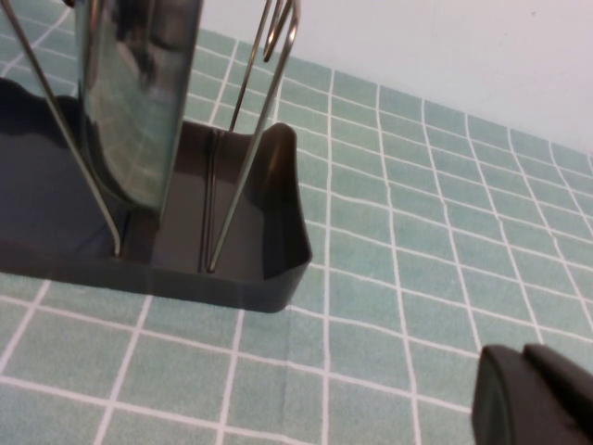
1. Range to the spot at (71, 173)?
Looking through the camera, the spot at (71, 173) is about 13.3 in away.
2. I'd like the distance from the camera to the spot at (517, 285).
From the viewpoint of this photo, the spot at (517, 285) is 15.9 in away.
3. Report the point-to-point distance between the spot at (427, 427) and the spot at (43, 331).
The 3D distance between the spot at (427, 427) and the spot at (43, 331) comes to 7.6 in.
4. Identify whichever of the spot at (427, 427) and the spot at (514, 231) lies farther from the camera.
From the camera's viewpoint, the farther of the spot at (427, 427) and the spot at (514, 231) is the spot at (514, 231).
